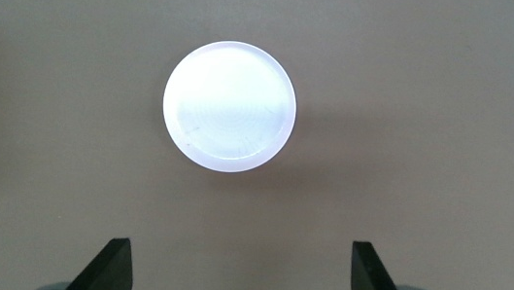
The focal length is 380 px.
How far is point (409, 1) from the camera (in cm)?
51.8
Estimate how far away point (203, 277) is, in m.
0.58
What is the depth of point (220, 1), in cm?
51.4
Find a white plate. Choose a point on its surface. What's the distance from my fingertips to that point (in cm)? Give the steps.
Where the fingertips would meet: at (244, 250), depth ≈ 16.4 cm
White plate: at (229, 94), depth ≈ 52.9 cm
Forward = object depth - fingertip depth = 52.9 - 16.4 = 36.5 cm
Right of the fingertips ≈ -4.5 cm
Down from the fingertips ≈ -8.6 cm
Distance = √(forward² + right² + down²) = √(36.5² + (-4.5)² + (-8.6)²) = 37.8 cm
